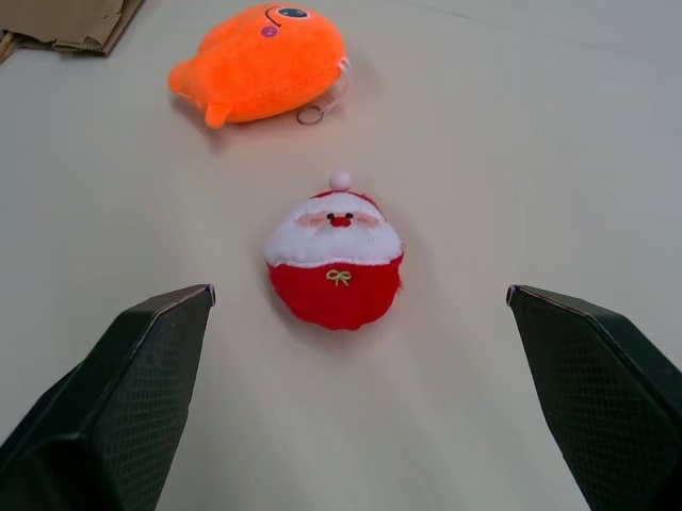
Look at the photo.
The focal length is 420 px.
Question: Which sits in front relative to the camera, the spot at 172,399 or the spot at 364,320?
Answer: The spot at 172,399

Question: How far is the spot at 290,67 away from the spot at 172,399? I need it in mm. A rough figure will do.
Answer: 214mm

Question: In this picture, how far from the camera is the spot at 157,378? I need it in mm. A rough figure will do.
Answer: 70mm

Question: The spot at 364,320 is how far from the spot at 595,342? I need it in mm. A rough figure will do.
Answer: 115mm

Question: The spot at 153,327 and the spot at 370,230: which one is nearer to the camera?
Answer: The spot at 153,327

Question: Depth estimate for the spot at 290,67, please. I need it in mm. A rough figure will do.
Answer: 242mm

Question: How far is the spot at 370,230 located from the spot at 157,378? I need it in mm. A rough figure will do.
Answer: 126mm

